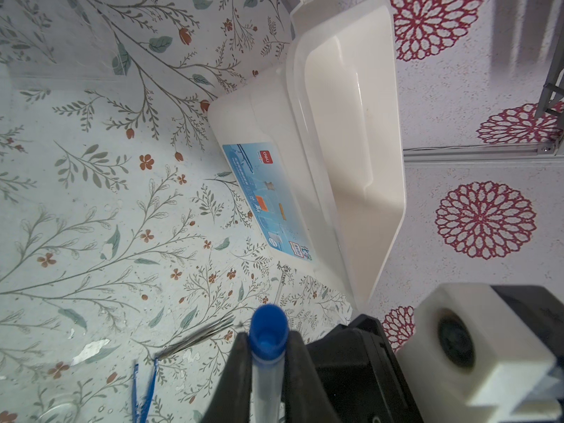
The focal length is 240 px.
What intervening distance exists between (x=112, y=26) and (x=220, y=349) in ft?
1.34

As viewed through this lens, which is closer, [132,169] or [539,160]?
[132,169]

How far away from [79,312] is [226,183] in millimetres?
215

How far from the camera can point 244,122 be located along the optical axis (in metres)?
0.26

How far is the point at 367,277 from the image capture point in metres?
0.37

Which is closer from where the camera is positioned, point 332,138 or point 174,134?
point 174,134

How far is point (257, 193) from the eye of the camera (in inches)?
13.03

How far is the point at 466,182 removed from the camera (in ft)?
2.39

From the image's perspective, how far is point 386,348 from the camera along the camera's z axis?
15.5cm

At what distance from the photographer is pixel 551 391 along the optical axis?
85 mm

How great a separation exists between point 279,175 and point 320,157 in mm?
71

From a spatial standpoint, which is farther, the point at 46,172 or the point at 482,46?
the point at 482,46

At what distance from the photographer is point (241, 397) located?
62 mm

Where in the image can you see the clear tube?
[265, 381]

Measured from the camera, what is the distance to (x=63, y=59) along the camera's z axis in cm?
19.9

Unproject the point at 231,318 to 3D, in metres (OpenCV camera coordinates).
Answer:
(-0.084, 0.162, 0.383)

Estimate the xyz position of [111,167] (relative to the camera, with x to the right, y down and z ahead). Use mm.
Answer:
(-176, -43, 236)

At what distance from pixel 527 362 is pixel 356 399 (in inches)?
3.47
